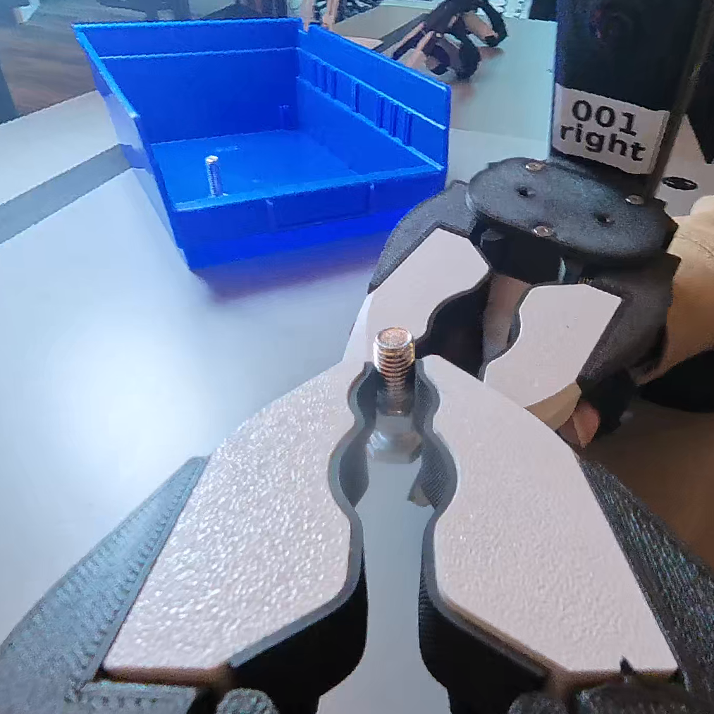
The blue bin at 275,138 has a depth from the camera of 63.7cm.
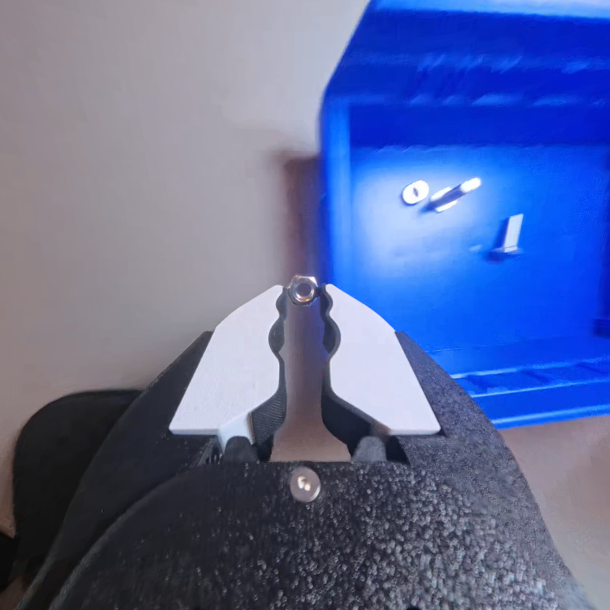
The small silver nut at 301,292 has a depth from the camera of 14.2cm.
